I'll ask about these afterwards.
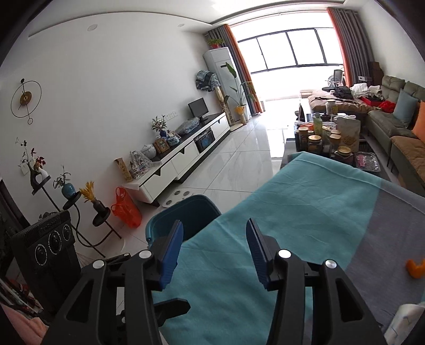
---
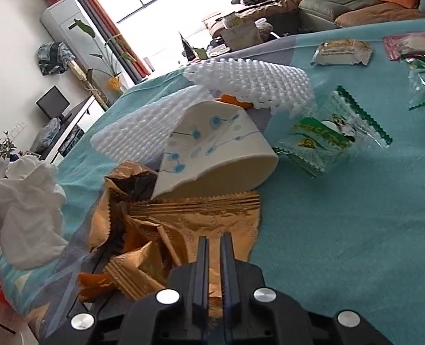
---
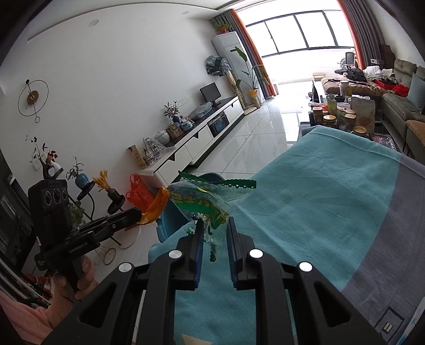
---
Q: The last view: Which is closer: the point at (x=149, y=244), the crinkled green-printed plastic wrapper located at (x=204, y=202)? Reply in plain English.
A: The crinkled green-printed plastic wrapper located at (x=204, y=202) sits closer.
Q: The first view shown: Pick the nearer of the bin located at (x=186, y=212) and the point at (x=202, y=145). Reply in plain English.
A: The bin located at (x=186, y=212) is nearer.
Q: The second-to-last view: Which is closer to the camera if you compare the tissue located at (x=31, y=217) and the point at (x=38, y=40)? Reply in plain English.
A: The tissue located at (x=31, y=217), it seems.
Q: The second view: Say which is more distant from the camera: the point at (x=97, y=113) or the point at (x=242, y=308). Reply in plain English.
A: The point at (x=97, y=113) is further away.
